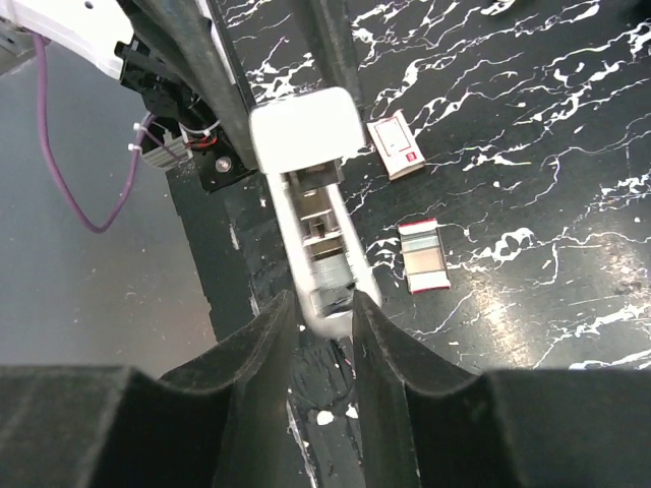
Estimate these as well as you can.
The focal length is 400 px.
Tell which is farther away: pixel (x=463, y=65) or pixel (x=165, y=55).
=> pixel (x=463, y=65)
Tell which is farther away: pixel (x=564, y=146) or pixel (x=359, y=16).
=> pixel (x=359, y=16)
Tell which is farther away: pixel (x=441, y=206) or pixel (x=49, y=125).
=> pixel (x=49, y=125)
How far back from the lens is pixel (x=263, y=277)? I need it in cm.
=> 44.0 cm
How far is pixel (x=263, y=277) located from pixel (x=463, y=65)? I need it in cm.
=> 31.9 cm
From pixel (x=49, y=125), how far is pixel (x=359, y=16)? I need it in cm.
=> 45.9 cm
